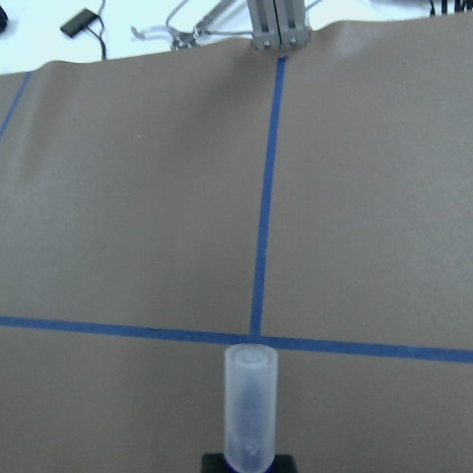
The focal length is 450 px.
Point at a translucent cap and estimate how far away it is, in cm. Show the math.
Position in the image: (249, 364)
Opposite edges: (225, 408), (275, 408)
Size in the image = 275 - 225 = 50 px
Actual size: about 1.9 cm
Depth = focal length * actual size / size in the image = 450 * 1.9 / 50 = 17.1 cm
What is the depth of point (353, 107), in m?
0.498
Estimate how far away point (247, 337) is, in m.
0.398
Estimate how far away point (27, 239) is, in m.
0.533
